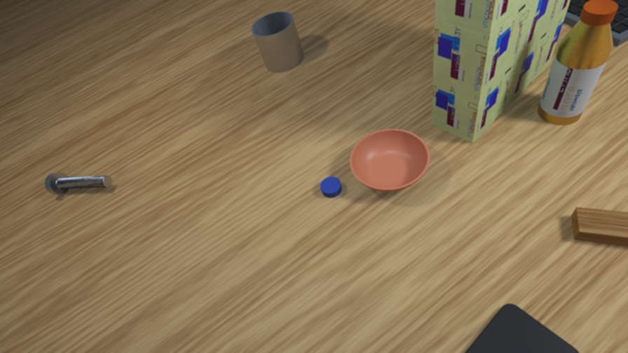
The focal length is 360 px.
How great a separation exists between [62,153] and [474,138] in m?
0.743

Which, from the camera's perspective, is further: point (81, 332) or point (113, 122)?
point (113, 122)

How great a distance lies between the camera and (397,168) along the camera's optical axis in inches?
19.73

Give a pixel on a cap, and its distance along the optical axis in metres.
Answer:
(331,187), 0.498 metres

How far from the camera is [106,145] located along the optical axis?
69.4 cm

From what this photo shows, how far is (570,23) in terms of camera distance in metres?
0.594

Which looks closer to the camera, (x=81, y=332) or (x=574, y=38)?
(x=574, y=38)

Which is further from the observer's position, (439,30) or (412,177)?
(412,177)

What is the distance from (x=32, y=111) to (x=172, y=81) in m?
0.353

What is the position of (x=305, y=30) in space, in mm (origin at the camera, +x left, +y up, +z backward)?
(19, 312, -778)

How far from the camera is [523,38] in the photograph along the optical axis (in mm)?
437

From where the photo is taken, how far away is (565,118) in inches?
18.73

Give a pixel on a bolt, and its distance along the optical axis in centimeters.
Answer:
[65,183], 61.3 centimeters

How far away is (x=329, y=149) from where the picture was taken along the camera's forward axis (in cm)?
55.6

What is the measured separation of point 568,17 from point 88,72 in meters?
1.011

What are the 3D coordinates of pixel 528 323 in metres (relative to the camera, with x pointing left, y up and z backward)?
(-0.207, -0.141, -0.351)

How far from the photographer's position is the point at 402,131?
1.654 ft

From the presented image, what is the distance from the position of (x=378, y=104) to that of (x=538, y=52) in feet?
0.753

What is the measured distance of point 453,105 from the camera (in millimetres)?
479

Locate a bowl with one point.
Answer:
(390, 160)

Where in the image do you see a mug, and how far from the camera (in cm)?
(280,44), 65.9 cm
